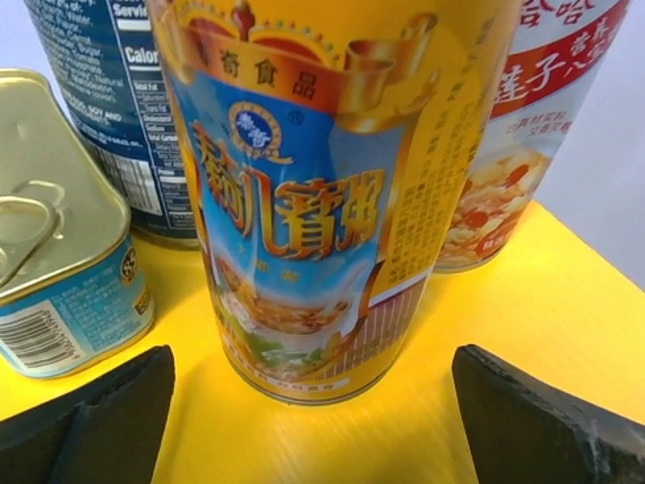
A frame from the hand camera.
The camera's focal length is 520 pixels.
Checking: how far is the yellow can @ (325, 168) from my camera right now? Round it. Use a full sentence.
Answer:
The depth of the yellow can @ (325, 168) is 0.08 meters.
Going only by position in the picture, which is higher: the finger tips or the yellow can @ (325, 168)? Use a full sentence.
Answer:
The yellow can @ (325, 168) is higher in the picture.
